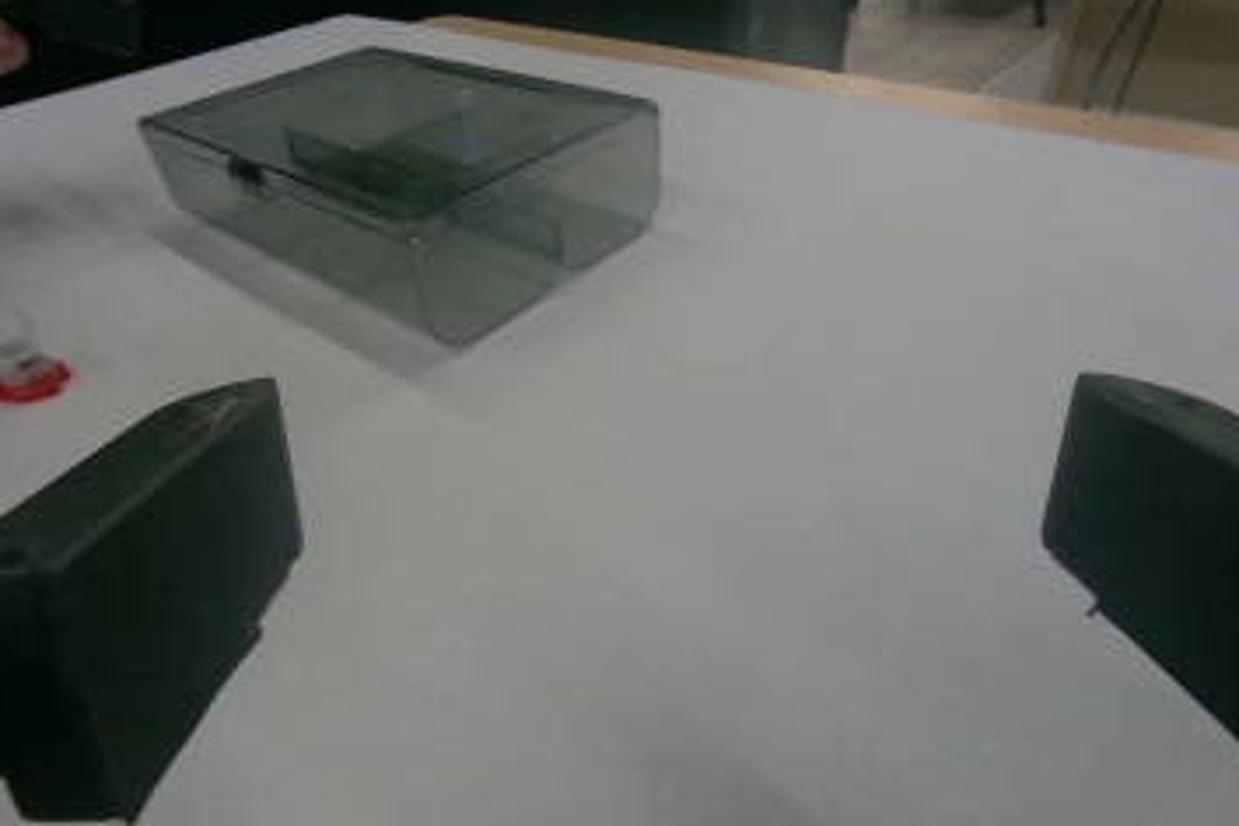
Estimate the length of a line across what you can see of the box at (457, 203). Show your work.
Physical span ≈ 20.3 cm
Edges: (148, 143), (633, 237)
Apparent span = sqrt((633 - 148)^2 + (237 - 143)^2) = 494 px
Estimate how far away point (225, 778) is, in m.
0.15
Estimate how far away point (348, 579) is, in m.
0.18
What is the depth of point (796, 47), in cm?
185.6
